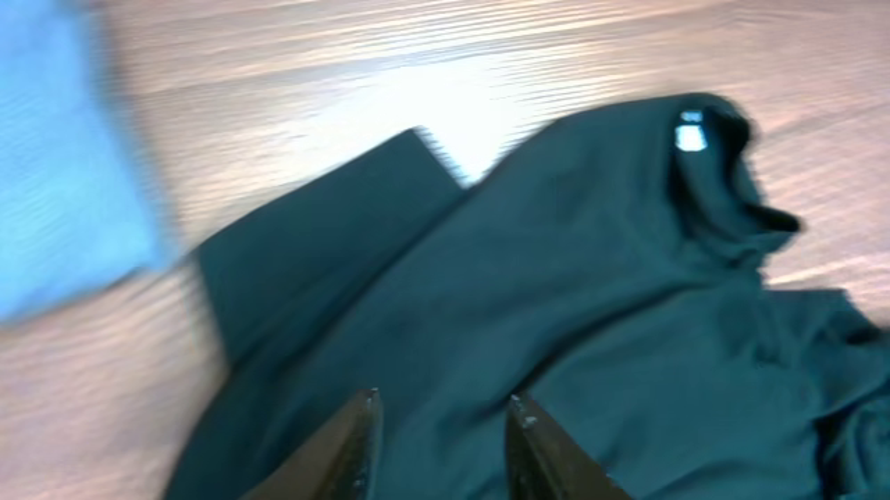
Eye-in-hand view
In the photo, the shirt seen at (598, 278) is found to the right of the gripper.
Counting only the direction the gripper points, the shirt seen at (598, 278) is ahead of the jaw tips by 20 cm.
